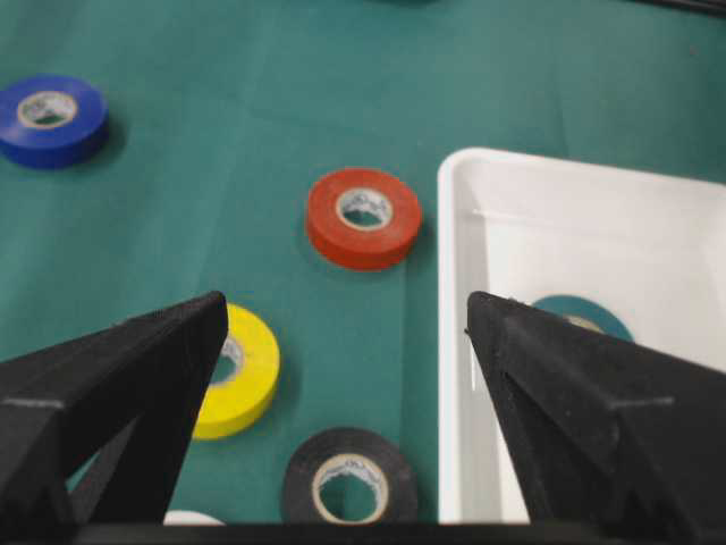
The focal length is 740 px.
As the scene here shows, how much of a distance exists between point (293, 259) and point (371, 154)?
112mm

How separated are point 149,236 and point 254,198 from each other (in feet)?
0.237

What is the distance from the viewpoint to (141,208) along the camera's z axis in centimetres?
45.6

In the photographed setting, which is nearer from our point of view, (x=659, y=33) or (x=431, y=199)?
(x=431, y=199)

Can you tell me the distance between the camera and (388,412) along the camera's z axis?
0.397 m

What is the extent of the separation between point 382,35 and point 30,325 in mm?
366

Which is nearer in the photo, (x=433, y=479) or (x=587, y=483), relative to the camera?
(x=587, y=483)

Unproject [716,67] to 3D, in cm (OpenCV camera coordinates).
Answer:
(31.8, -19.2, 65.4)

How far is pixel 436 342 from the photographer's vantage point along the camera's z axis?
0.430 meters

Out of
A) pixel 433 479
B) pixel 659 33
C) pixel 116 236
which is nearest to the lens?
pixel 433 479

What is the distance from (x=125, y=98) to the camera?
1.685 feet

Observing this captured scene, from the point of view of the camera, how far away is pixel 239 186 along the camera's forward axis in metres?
0.480

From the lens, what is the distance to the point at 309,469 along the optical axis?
0.357 m

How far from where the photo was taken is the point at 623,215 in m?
0.494

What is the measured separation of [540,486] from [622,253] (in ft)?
1.337

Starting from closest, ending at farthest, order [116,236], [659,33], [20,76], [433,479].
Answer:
1. [433,479]
2. [116,236]
3. [20,76]
4. [659,33]

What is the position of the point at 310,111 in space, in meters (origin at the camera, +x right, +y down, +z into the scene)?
(-0.036, -0.124, 0.535)

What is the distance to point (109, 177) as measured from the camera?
18.42 inches

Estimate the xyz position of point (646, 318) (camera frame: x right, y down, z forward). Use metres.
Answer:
(0.180, 0.022, 0.463)

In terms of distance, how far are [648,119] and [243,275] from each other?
361mm

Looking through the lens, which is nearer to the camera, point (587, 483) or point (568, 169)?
point (587, 483)

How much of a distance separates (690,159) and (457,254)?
252 millimetres

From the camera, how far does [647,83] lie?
623 mm
